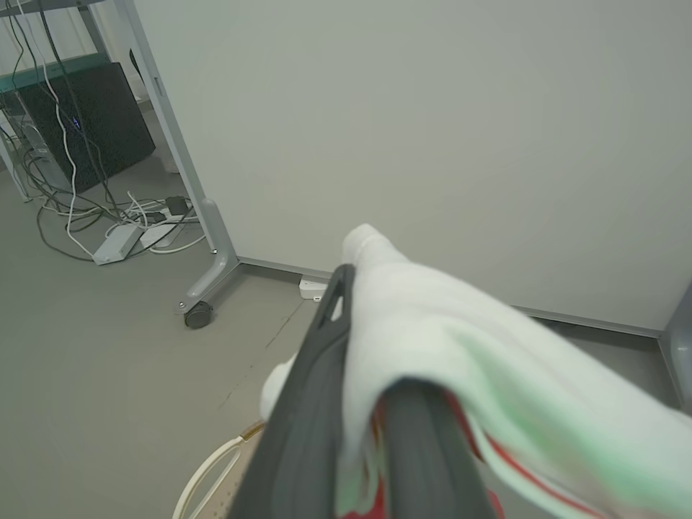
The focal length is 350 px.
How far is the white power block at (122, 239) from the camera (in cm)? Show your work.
Real size ≈ 16.8 cm
Endpoints: (102, 264), (134, 225)
Size in pixels = √((134 − 102)² + (264 − 225)²) = 50 px
Depth = focal length × real size / size in pixels = 350 × 16.8 / 50 = 117.6 cm
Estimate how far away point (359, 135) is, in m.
0.584
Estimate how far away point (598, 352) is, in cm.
66.1
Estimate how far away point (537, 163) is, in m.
0.508
